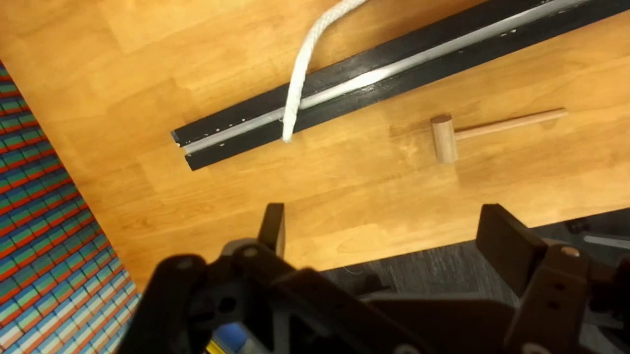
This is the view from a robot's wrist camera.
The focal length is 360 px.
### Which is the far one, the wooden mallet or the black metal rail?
The wooden mallet.

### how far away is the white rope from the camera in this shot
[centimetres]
47.2 cm.

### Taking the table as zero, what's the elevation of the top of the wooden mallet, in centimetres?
2.9 cm.

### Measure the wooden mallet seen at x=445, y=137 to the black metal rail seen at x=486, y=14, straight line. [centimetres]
16.2 cm.

